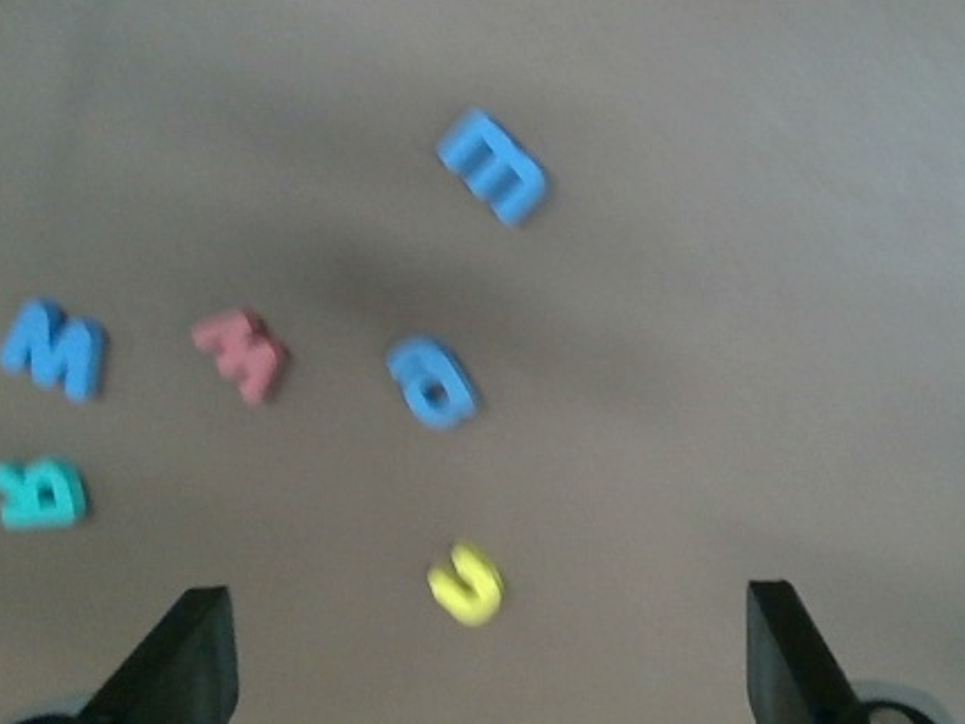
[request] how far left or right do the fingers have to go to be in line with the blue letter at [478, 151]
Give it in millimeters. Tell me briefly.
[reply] For the blue letter at [478, 151]: 14mm to the left.
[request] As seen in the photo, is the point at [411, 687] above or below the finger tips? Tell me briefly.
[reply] The point at [411, 687] appears below the finger tips in the photo.
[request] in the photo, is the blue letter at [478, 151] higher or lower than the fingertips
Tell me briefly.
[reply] In the photo, the blue letter at [478, 151] appears higher than the fingertips.
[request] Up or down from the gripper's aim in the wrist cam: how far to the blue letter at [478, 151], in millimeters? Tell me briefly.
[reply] About 87mm up.
